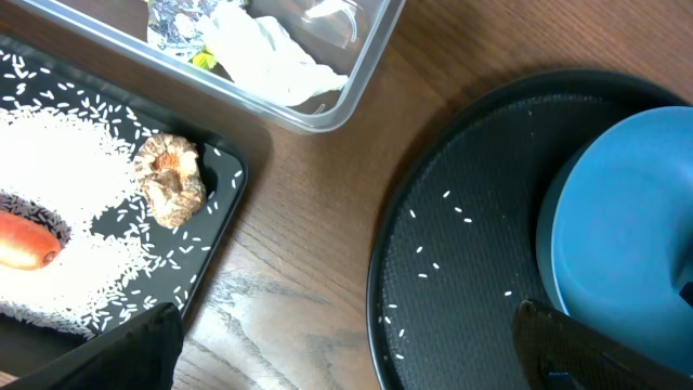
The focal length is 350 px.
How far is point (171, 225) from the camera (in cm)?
24.1
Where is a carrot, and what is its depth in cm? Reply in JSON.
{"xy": [22, 238], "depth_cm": 22.9}
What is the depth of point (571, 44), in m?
0.300
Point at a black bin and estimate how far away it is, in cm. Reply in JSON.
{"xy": [217, 226], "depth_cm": 26.2}
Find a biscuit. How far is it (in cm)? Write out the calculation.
Location: (169, 178)
Endpoints: (157, 133), (184, 222)
Size in pixels = √((184 - 157)² + (222 - 133)²) = 93 px
Real size ≈ 6.5 cm
Distance = focal length × real size / size in pixels = 350 × 6.5 / 93 = 24.5 cm
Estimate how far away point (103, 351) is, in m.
0.066
